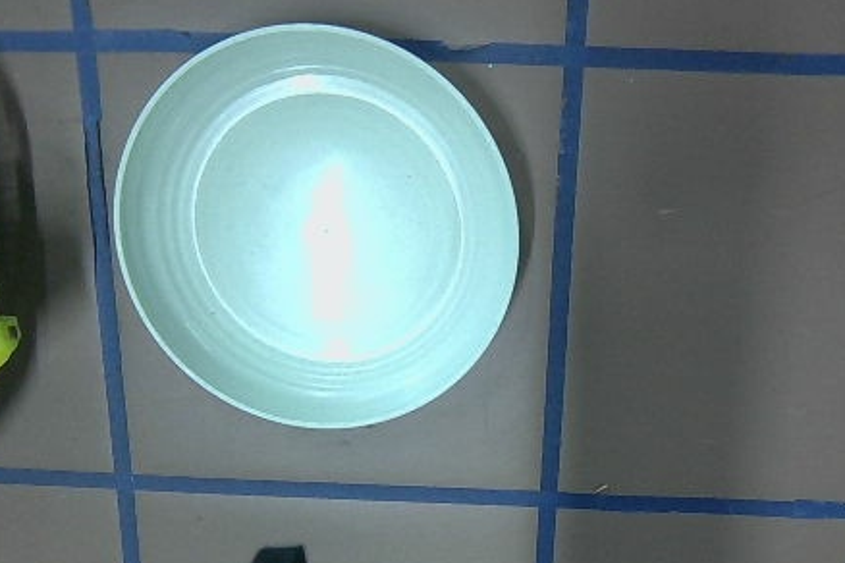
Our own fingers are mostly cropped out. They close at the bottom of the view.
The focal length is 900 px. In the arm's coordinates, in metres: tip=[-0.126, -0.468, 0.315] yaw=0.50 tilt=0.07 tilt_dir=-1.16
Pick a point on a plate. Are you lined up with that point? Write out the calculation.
Plate: pixel (315, 218)
Going straight down, the gripper lands at: (552, 251)
Gap right in the image ~ -0.119 m
Gap up in the image ~ 0.020 m
Image right, in the arm's axes = (cos(yaw), sin(yaw)) = (cos(0.50), sin(0.50)) = (0.878, 0.479)
Image up, in the arm's axes = (-sin(yaw), cos(yaw)) = (-0.479, 0.878)
Move = gap right * image right + gap up * image up = -0.119 * (0.878, 0.479) + 0.020 * (-0.479, 0.878) = (-0.114, -0.039) m
Goal = tip + move = (-0.126, -0.468) + (-0.114, -0.039) = (-0.240, -0.507) m
Length of the move = sqrt((-0.114)**2 + (-0.039)**2) = 0.120 m
Lined up (within 0.02 m)? 0.120 >= 0.02, so no
